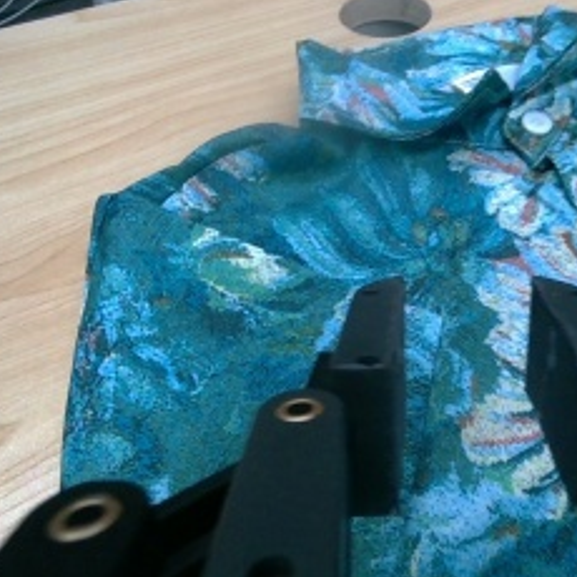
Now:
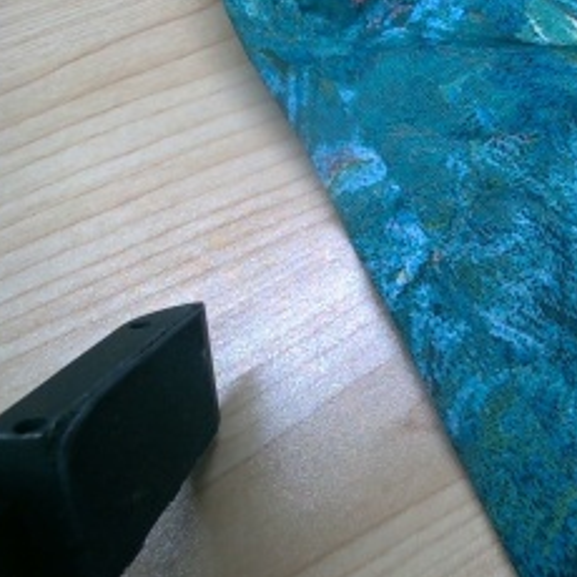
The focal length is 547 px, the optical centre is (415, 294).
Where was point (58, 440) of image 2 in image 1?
on the gripper
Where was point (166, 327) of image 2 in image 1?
on the gripper
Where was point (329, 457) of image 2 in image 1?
out of view
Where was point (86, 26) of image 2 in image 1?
out of view
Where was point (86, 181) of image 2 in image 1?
out of view
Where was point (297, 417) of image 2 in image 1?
out of view
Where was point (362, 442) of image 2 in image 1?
out of view
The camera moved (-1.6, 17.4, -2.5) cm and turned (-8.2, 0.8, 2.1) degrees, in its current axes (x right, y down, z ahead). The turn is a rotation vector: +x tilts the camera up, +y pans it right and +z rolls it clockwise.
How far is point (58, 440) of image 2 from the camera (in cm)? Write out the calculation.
In image 1: it moves with the camera, so can't triangulate
Depth ≈ 5.6 cm
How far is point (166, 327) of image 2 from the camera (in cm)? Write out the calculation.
In image 1: it moves with the camera, so can't triangulate
Depth ≈ 7.7 cm
